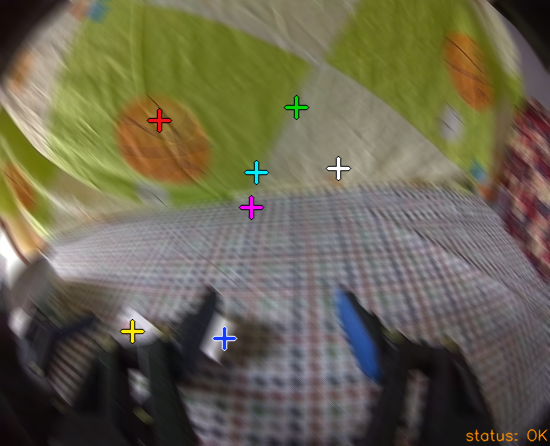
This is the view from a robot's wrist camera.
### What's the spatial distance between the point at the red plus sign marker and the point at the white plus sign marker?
28.6 centimetres.

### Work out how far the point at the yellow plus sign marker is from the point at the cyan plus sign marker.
27.1 centimetres.

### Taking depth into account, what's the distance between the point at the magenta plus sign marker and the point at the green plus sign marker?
16.6 centimetres.

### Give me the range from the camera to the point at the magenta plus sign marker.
32.6 centimetres.

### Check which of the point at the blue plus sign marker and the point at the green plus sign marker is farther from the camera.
The point at the green plus sign marker.

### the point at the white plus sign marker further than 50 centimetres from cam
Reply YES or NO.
NO.

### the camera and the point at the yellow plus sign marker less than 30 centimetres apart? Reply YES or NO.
YES.

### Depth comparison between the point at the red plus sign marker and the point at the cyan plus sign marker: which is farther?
The point at the cyan plus sign marker.

